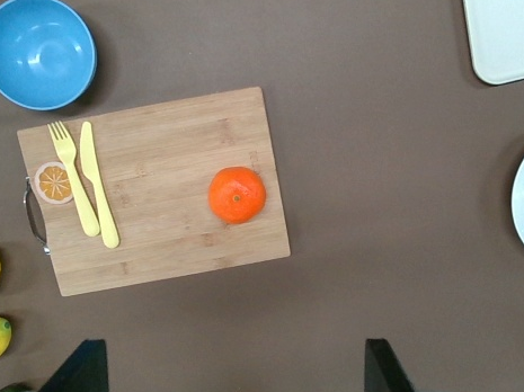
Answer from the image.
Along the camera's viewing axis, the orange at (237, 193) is 54.0 cm out.
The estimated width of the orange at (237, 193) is 7.1 cm.
